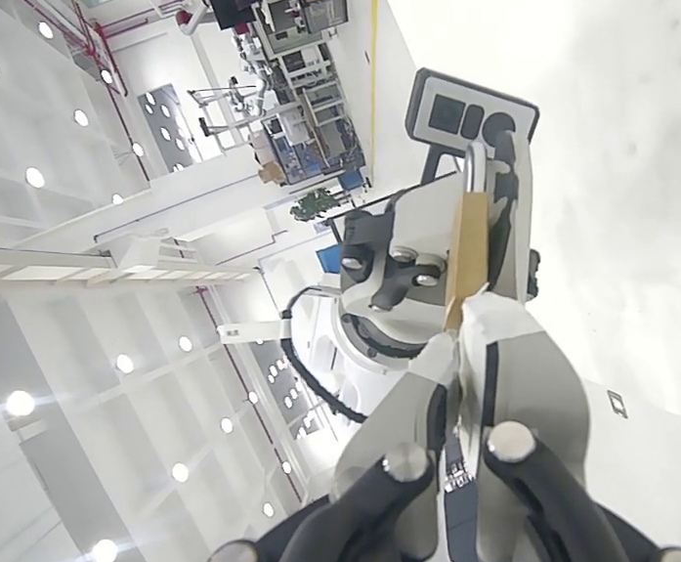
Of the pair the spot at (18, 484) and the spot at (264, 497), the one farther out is the spot at (264, 497).
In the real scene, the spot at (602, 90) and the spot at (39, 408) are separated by 15 ft, point to point.
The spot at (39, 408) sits 13 ft from the camera.
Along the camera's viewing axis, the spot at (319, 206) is 19 ft out.
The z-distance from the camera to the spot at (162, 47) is 22 ft.
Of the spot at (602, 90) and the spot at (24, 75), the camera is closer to the spot at (602, 90).
